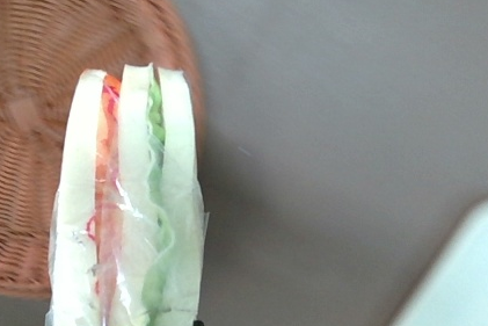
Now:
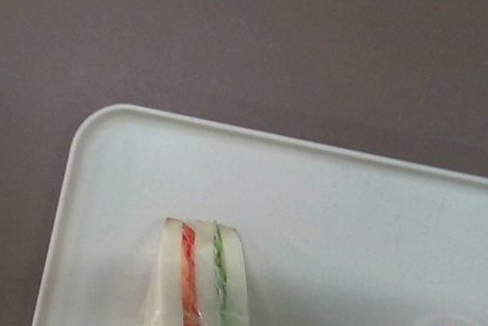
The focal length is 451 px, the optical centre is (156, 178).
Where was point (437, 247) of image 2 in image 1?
out of view
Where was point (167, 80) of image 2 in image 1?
out of view
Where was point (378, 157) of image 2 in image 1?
out of view
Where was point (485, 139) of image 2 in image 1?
out of view
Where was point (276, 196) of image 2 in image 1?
out of view
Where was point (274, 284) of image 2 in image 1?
out of view
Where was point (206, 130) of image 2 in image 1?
out of view
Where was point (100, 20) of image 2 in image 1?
out of view
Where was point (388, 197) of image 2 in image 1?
out of view
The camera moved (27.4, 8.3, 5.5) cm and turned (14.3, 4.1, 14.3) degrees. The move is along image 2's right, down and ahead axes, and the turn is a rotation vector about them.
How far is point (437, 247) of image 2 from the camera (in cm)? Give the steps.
Same point in image 1: out of view, so can't triangulate
Depth by eye ≈ 27.0 cm
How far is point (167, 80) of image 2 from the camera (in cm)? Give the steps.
Same point in image 1: out of view, so can't triangulate
Depth by eye ≈ 29.1 cm
